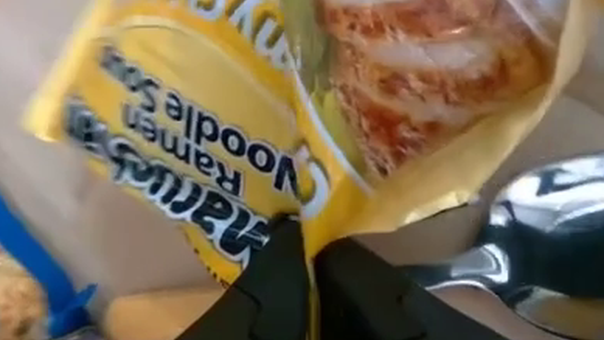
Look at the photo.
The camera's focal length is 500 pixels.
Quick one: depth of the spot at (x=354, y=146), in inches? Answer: 3.7 in
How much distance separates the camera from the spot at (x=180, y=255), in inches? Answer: 6.8 in
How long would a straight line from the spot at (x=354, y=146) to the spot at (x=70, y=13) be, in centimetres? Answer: 15.5 cm
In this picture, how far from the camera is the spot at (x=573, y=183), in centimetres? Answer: 11.3 cm
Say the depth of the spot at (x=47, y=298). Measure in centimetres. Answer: 17.7 cm
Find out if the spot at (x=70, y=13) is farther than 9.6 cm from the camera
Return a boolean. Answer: true
